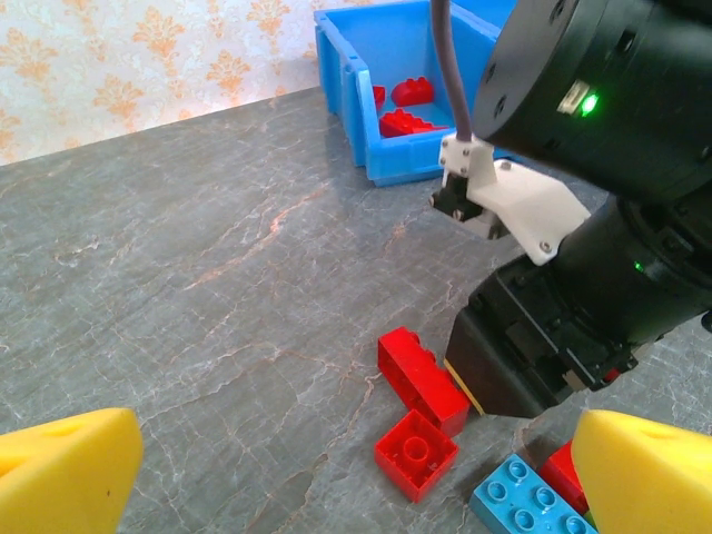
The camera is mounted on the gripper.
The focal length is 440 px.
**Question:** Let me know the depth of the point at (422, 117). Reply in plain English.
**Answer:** I'd say 543 mm.

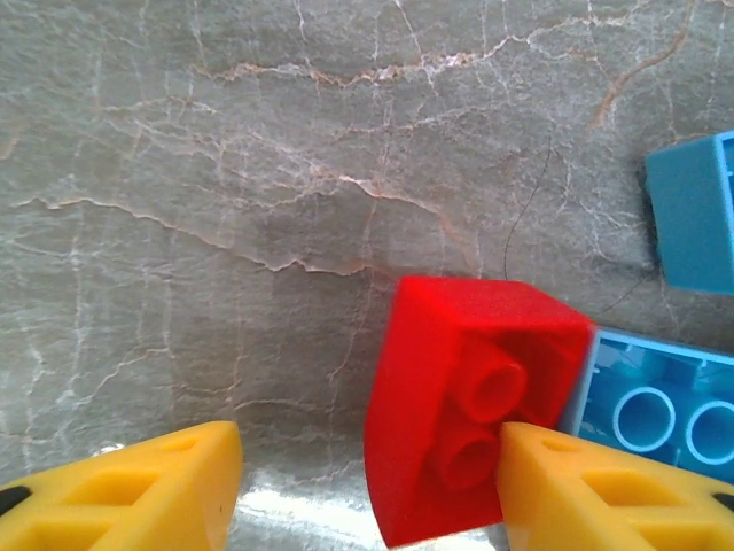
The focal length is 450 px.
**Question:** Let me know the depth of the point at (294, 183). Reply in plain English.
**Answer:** I'd say 101 mm.

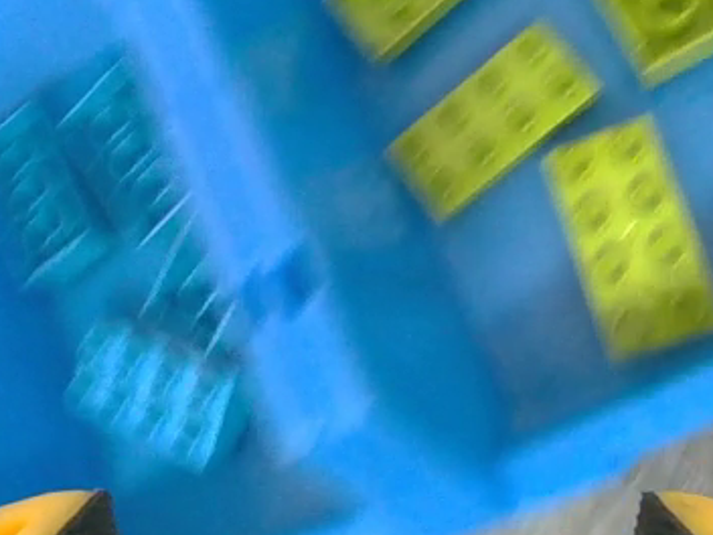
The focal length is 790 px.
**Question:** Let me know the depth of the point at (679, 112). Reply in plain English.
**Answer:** I'd say 241 mm.

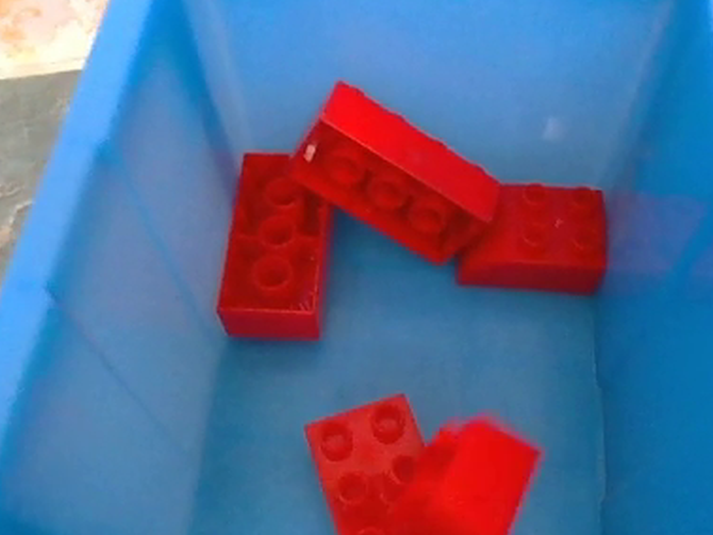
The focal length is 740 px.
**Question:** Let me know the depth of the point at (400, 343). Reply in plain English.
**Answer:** I'd say 249 mm.

